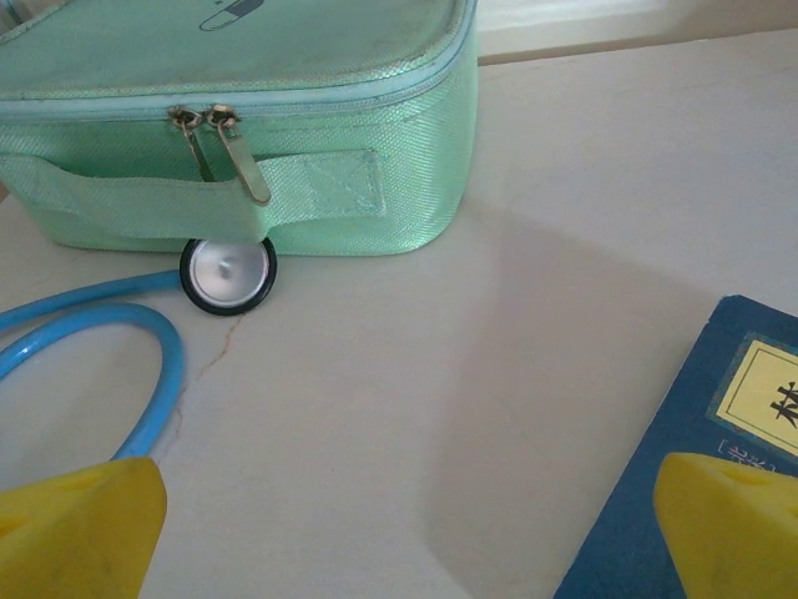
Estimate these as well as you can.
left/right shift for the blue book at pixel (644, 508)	6.9 cm right
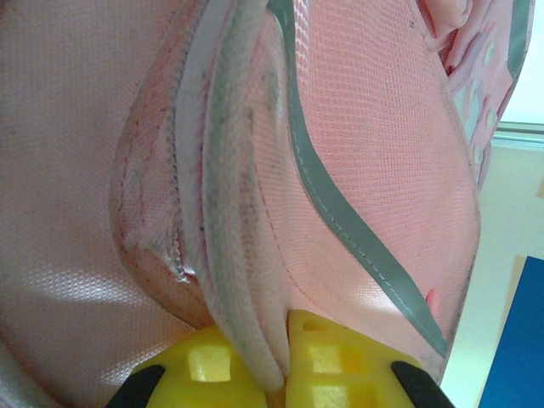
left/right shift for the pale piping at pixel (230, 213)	1.0 cm left
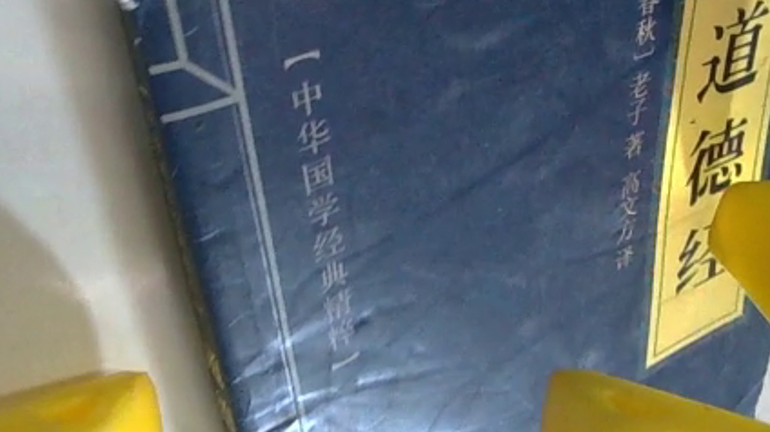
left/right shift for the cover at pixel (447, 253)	1.4 cm right
